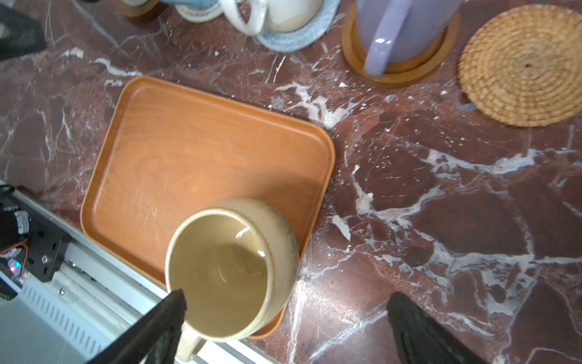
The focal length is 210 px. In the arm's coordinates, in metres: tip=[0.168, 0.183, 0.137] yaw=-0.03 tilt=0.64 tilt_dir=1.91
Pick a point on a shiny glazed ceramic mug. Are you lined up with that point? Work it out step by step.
Shiny glazed ceramic mug: pixel (280, 233)
Spot straight below the gripper: (313, 248)
Offset right in the image ≈ -0.017 m
Offset up in the image ≈ 0.022 m
Image right, in the arm's axes = (cos(yaw), sin(yaw)) = (cos(-0.03), sin(-0.03)) = (1.000, -0.030)
Image up, in the arm's axes = (-sin(yaw), cos(yaw)) = (0.030, 1.000)
Move = offset right * image right + offset up * image up = -0.017 * (1.000, -0.030) + 0.022 * (0.030, 1.000) = (-0.016, 0.023) m
New position = tip + move = (0.168, 0.183) + (-0.016, 0.023) = (0.152, 0.206) m
Length of the move = sqrt((-0.016)^2 + 0.023^2) = 0.028 m
Lined up (within 0.02 m)? 0.028 >= 0.02, so no
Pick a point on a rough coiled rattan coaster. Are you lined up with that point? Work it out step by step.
Rough coiled rattan coaster: pixel (523, 66)
Spot straight below the gripper: (313, 248)
Offset right in the image ≈ 0.193 m
Offset up in the image ≈ 0.158 m
Image right, in the arm's axes = (cos(yaw), sin(yaw)) = (cos(-0.03), sin(-0.03)) = (1.000, -0.030)
Image up, in the arm's axes = (-sin(yaw), cos(yaw)) = (0.030, 1.000)
Move = offset right * image right + offset up * image up = 0.193 * (1.000, -0.030) + 0.158 * (0.030, 1.000) = (0.198, 0.152) m
New position = tip + move = (0.168, 0.183) + (0.198, 0.152) = (0.366, 0.335) m
Length of the move = sqrt(0.198^2 + 0.152^2) = 0.250 m
Lined up (within 0.02 m)? 0.250 >= 0.02, so no
